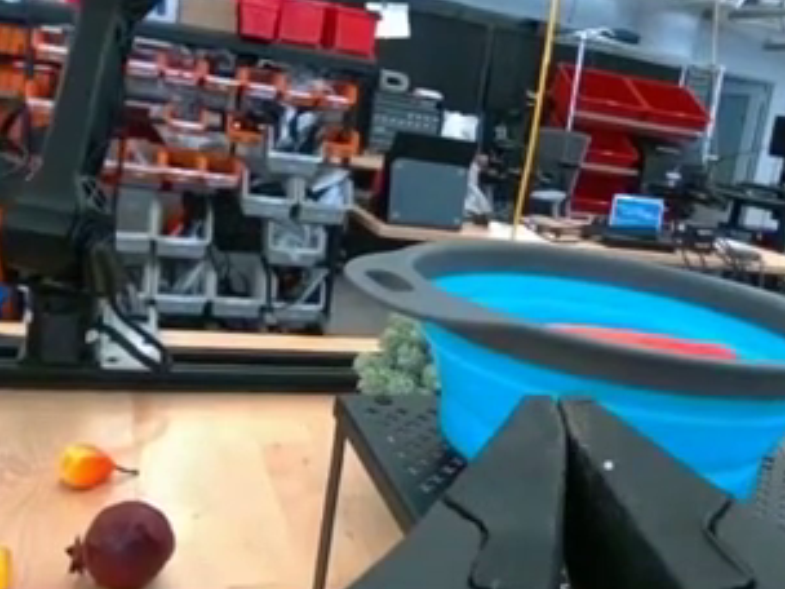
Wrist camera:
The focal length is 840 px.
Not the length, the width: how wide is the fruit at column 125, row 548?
45 millimeters
